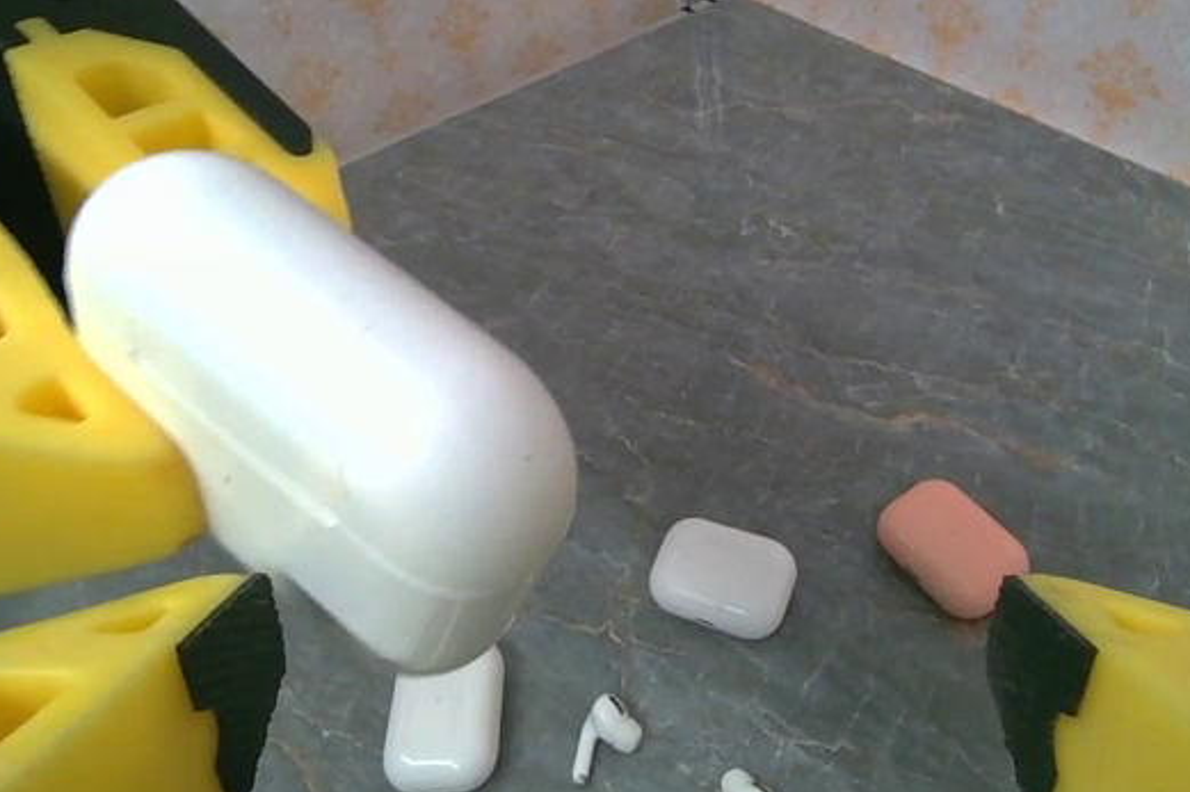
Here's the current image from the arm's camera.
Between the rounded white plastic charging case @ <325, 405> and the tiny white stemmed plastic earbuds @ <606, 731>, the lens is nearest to the rounded white plastic charging case.
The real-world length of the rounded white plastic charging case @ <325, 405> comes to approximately 58 millimetres.
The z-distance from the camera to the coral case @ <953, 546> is 375 millimetres.
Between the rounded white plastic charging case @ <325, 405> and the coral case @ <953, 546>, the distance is 352 millimetres.
